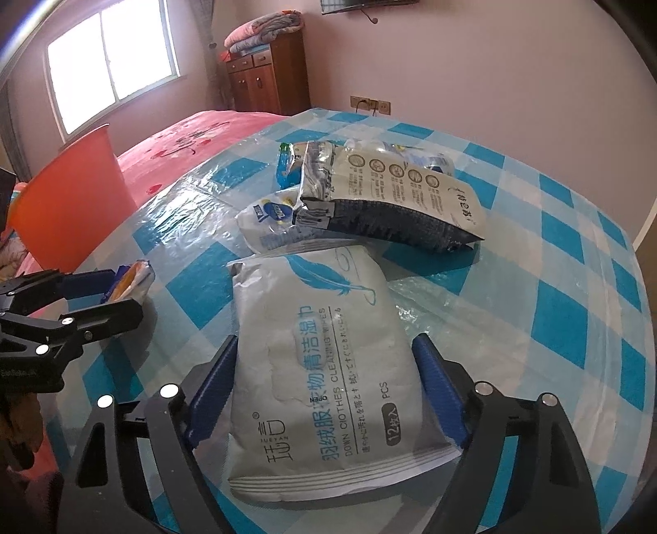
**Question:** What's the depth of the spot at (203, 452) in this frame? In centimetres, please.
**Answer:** 9.1 cm

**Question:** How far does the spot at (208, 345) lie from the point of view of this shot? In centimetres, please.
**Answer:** 13.1 cm

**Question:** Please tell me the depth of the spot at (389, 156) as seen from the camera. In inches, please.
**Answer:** 6.6 in

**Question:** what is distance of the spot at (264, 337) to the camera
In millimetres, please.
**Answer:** 105 mm

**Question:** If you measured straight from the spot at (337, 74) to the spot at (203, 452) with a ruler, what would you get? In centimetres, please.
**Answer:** 199.2 cm

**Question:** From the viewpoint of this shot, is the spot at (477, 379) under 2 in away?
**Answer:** no

